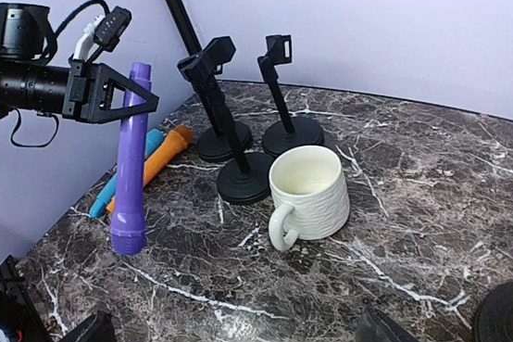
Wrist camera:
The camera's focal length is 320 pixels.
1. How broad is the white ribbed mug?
9.0cm.
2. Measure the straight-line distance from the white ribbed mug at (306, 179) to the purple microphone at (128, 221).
23.8cm.
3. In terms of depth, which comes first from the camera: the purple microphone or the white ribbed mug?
The purple microphone.
